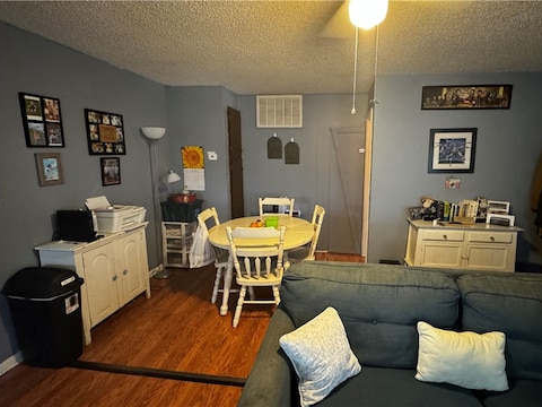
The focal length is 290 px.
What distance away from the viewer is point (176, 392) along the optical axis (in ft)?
6.22

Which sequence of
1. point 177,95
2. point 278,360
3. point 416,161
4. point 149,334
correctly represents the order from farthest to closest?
point 177,95 > point 416,161 > point 149,334 > point 278,360

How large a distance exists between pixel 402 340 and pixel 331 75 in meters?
2.72

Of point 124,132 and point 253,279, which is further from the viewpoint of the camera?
point 124,132

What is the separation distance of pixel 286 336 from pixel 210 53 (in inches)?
92.6

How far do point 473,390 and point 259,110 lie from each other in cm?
400

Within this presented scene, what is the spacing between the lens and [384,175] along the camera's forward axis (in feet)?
10.3

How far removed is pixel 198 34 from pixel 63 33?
3.27 feet

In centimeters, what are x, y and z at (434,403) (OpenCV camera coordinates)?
(69, 84, 114)

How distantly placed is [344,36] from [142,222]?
100 inches

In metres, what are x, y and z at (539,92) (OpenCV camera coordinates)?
(2.74, -1.14, 2.65)

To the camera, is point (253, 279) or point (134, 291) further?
point (134, 291)

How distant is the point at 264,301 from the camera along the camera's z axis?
8.99 ft

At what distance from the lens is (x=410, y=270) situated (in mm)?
1537

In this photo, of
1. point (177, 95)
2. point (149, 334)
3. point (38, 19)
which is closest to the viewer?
point (38, 19)

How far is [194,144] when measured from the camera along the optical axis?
13.0 feet

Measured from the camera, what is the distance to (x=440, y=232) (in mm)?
2721

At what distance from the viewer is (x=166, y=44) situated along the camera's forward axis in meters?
2.41

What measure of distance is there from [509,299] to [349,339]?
81 centimetres

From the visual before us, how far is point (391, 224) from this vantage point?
10.5 feet

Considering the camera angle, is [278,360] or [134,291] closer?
[278,360]

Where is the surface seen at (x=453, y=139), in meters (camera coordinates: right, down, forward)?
(1.96, -0.69, 2.90)

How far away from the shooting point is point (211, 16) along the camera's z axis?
186 centimetres
